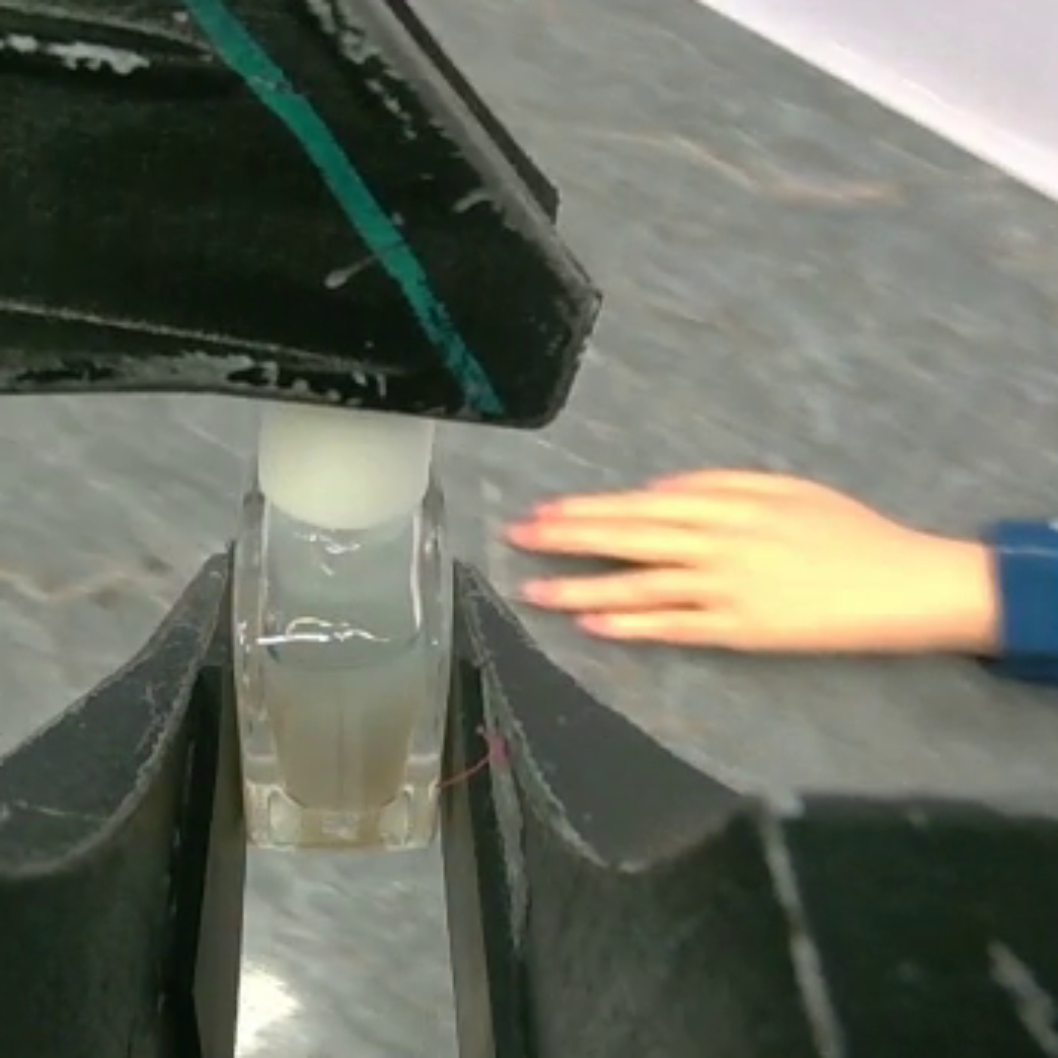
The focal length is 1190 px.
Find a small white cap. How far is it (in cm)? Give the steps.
Location: (338, 466)
Endpoints: (260, 461), (426, 478)
Size in the image = sqrt((426 - 260)**2 + (478 - 461)**2) = 167 px
True size ~ 1.6 cm
Depth = focal length * true size / size in the image = 1190 * 1.6 / 167 = 11.4 cm
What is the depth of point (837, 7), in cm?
73.7
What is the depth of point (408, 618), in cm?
11.5
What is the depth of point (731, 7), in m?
0.783
